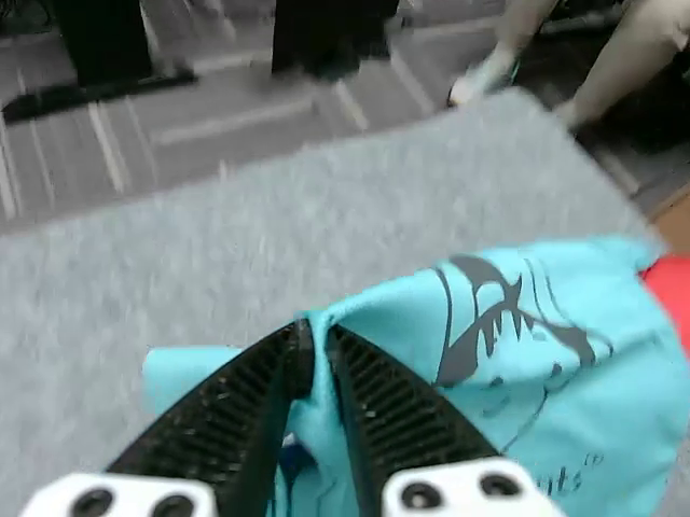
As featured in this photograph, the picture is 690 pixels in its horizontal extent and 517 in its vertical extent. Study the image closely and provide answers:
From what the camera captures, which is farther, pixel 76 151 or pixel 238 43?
pixel 238 43

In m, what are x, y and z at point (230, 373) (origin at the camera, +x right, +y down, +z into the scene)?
(-0.022, 0.026, 0.106)

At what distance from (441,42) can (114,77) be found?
96.9cm

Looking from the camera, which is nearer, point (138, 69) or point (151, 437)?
point (151, 437)

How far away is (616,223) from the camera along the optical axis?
1.375ft

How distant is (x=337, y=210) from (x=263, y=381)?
295 mm

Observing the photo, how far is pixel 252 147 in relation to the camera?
127.3 cm

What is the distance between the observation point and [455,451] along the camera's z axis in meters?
0.084

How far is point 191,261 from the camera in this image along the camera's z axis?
360mm

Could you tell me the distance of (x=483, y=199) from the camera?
416 millimetres

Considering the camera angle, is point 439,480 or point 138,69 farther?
point 138,69

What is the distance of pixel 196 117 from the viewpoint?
1.298 metres

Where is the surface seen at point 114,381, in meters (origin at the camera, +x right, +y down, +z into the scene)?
(-0.139, 0.083, 0.315)

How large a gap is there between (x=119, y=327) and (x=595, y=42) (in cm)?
178.9

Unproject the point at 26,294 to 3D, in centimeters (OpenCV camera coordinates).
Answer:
(-20.8, 2.8, 33.5)

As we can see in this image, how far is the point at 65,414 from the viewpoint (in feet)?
0.990

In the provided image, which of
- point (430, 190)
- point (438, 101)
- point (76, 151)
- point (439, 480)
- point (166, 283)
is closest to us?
point (439, 480)

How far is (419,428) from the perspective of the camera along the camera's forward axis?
9.1 cm

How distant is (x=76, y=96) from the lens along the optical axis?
1261 mm

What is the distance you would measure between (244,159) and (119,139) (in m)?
0.315

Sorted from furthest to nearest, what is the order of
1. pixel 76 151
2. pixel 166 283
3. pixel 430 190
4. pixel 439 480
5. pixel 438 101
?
pixel 438 101 > pixel 76 151 > pixel 430 190 > pixel 166 283 > pixel 439 480

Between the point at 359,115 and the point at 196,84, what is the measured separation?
45.6 centimetres

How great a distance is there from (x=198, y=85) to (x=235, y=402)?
1.389 metres
